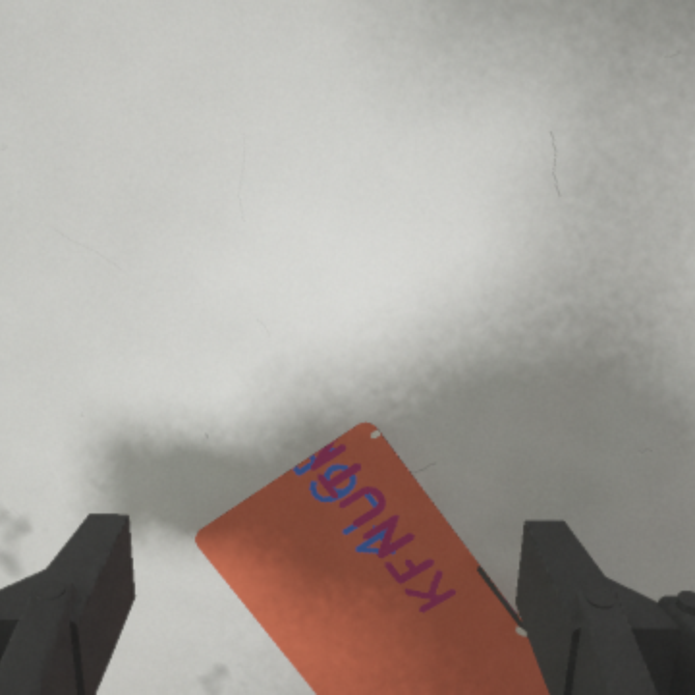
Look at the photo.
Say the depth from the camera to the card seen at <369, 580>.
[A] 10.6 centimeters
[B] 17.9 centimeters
B
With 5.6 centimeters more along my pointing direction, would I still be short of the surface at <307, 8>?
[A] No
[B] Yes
A
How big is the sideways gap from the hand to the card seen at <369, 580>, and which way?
1.0 centimeters right
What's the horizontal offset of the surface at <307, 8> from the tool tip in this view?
0.4 centimeters left
